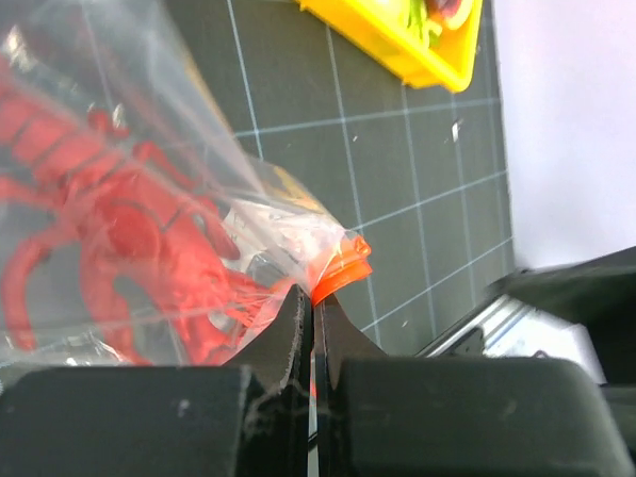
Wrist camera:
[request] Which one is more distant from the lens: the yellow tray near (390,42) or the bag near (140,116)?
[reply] The yellow tray.
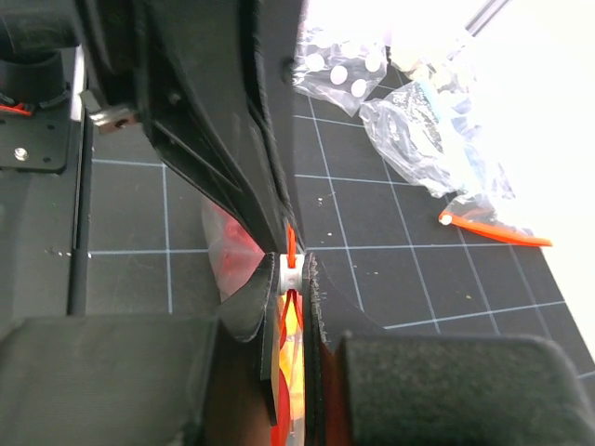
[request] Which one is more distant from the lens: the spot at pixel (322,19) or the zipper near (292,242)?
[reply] The spot at pixel (322,19).
